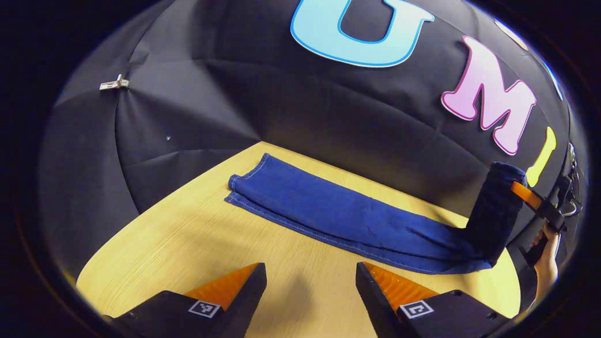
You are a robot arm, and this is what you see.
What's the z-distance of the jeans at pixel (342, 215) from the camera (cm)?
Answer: Maybe 38.7 centimeters.
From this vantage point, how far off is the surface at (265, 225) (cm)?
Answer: Around 32.5 centimeters.
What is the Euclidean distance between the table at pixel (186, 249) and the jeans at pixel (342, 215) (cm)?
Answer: Approximately 32.2 centimeters.
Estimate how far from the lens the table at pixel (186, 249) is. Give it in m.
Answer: Depth: 0.229 meters.
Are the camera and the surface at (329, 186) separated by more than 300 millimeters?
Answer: Yes
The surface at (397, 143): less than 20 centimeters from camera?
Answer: No
